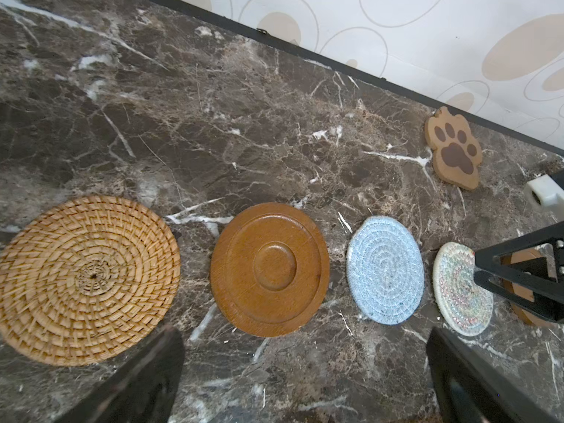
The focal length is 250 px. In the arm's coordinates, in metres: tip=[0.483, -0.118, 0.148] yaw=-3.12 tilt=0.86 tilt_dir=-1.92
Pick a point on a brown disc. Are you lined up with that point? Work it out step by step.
Brown disc: pixel (271, 255)
Where the gripper would land if lowered vertically: (244, 316)
Error right in the image ≈ 0.021 m
Error up in the image ≈ 0.047 m
Image right, in the arm's axes = (cos(yaw), sin(yaw)) = (cos(-3.12), sin(-3.12)) = (-1.000, -0.022)
Image up, in the arm's axes = (-sin(yaw), cos(yaw)) = (0.022, -1.000)
Move = error right · image right + error up · image up = 0.021 · (-1.000, -0.022) + 0.047 · (0.022, -1.000) = (-0.020, -0.047) m
Target = tip + move = (0.483, -0.118) + (-0.020, -0.047) = (0.463, -0.165) m
Length of the move = √((-0.020)² + (-0.047)²) = 0.051 m
Lined up (within 0.02 m)? 0.051 ≥ 0.02, so no
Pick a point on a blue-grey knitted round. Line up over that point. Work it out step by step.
Blue-grey knitted round: pixel (384, 260)
Where the gripper would land if lowered vertically: (244, 316)
Error right in the image ≈ 0.151 m
Error up in the image ≈ 0.047 m
Image right, in the arm's axes = (cos(yaw), sin(yaw)) = (cos(-3.12), sin(-3.12)) = (-1.000, -0.022)
Image up, in the arm's axes = (-sin(yaw), cos(yaw)) = (0.022, -1.000)
Move = error right · image right + error up · image up = 0.151 · (-1.000, -0.022) + 0.047 · (0.022, -1.000) = (-0.150, -0.050) m
Target = tip + move = (0.483, -0.118) + (-0.150, -0.050) = (0.333, -0.168) m
Length of the move = √((-0.150)² + (-0.050)²) = 0.158 m
Lined up before moving (within 0.02 m)? 0.158 ≥ 0.02, so no
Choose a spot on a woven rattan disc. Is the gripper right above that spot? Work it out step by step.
Woven rattan disc: pixel (82, 288)
Where the gripper would land if lowered vertically: (244, 316)
Error right in the image ≈ -0.112 m
Error up in the image ≈ 0.020 m
Image right, in the arm's axes = (cos(yaw), sin(yaw)) = (cos(-3.12), sin(-3.12)) = (-1.000, -0.022)
Image up, in the arm's axes = (-sin(yaw), cos(yaw)) = (0.022, -1.000)
Move = error right · image right + error up · image up = -0.112 · (-1.000, -0.022) + 0.020 · (0.022, -1.000) = (0.112, -0.018) m
Target = tip + move = (0.483, -0.118) + (0.112, -0.018) = (0.595, -0.136) m
Length of the move = √(0.112² + (-0.018)²) = 0.113 m
Lined up (within 0.02 m)? 0.113 ≥ 0.02, so no
